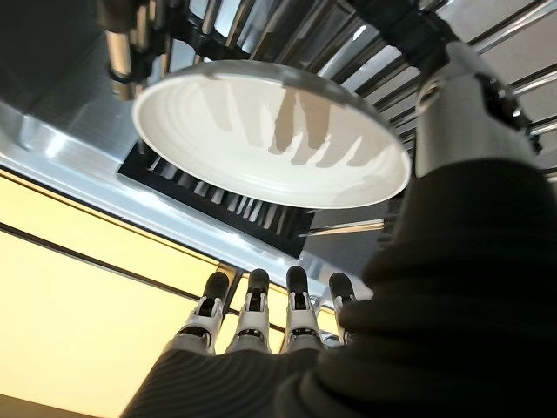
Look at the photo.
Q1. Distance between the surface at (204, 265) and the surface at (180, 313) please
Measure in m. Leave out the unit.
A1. 0.074

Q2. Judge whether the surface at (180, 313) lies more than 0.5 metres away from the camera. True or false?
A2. False

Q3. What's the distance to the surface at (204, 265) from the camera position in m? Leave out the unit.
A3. 0.399

